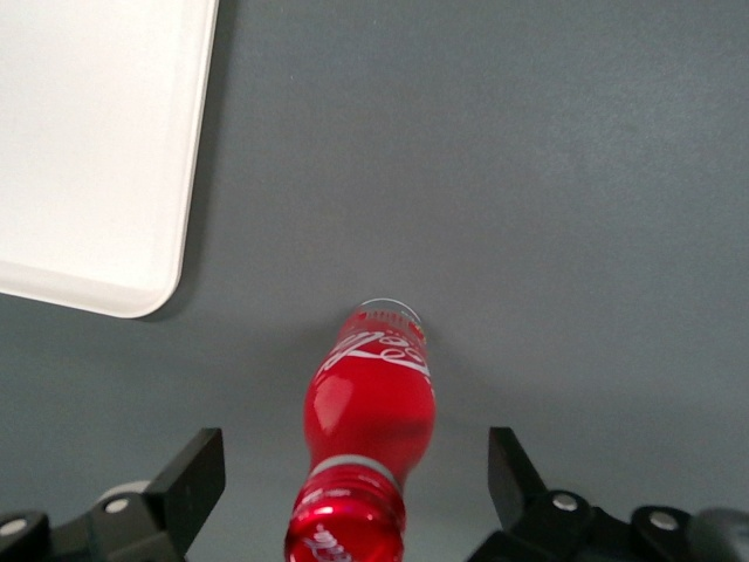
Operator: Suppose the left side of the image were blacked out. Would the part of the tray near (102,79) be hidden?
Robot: Yes
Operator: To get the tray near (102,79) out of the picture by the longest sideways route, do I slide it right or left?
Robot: Right
